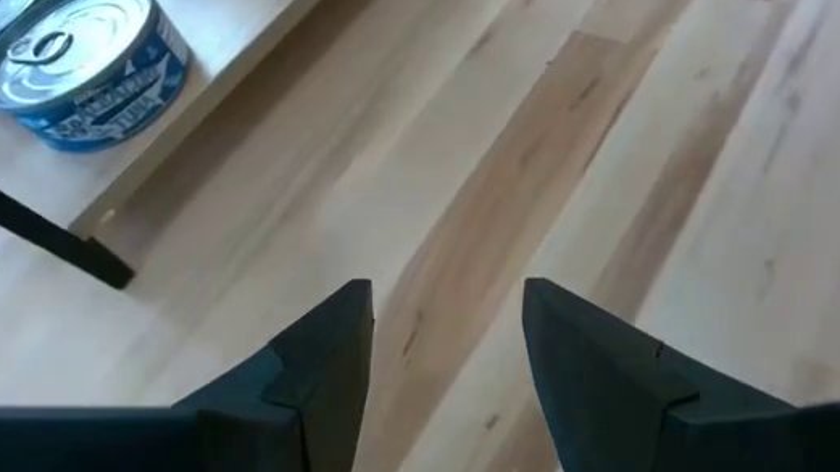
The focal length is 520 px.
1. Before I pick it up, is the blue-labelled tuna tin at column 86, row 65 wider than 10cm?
No.
